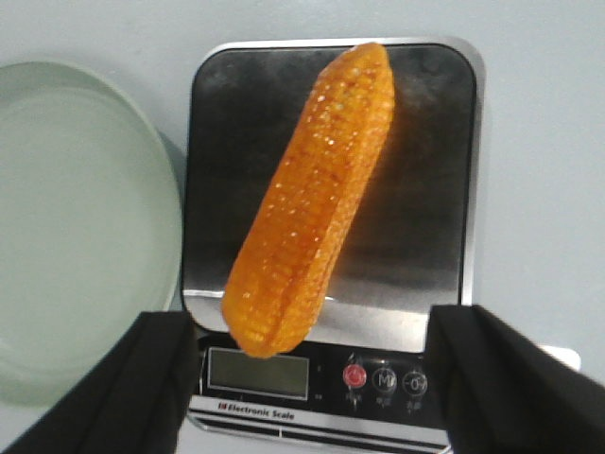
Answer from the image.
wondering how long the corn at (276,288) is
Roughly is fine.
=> 14 cm
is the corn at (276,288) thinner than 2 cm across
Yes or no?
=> no
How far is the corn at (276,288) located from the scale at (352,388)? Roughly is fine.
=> 8 cm
